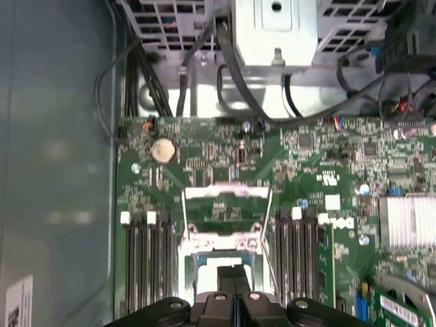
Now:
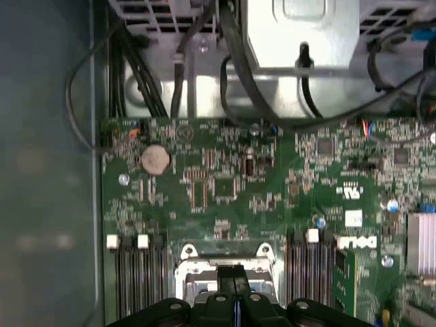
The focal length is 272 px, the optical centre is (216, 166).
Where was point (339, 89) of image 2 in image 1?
[316, 96]
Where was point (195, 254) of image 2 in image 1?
[196, 232]
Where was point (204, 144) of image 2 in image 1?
[204, 138]
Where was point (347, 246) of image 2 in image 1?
[326, 222]
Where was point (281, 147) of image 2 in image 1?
[269, 141]
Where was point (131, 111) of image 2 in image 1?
[142, 113]
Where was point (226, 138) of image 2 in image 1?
[222, 134]
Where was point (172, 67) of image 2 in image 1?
[178, 77]
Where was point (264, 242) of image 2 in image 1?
[256, 223]
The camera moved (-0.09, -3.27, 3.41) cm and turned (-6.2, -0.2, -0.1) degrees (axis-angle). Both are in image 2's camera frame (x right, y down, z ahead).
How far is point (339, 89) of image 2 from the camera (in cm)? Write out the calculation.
Match in image 1: (316, 96)
Lens distortion: small
With the camera's turn undone = (316, 96) rotated by (6.2, 0.2, 0.1) degrees = (321, 64)
Parallax in y = 64 − 89 = -25 px
Pixels from centre = 64 − 166 = -102 px
Depth = (focal length × move down − pixels from centre × move ahead) / parallax = (272 × (-3.27) − (-102) × 3.41) / (-25) = (-889.44 − (-347.82)) / (-25) = -541.62 / (-25) = 21.7 cm
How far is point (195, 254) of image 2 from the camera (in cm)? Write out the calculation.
Match in image 1: (196, 232)
Lens distortion: small
With the camera's turn undone = (196, 232) rotated by (6.2, 0.2, 0.1) degrees = (197, 201)
Parallax in y = 201 − 254 = -53 px
Pixels from centre = 201 − 166 = 35 px
Depth = (focal length × move down − pixels from centre × move ahead) / parallax = (272 × (-3.27) − 35 × 3.41) / (-53) = (-889.44 − 119.35) / (-53) = -1008.79 / (-53) = 19.0 cm
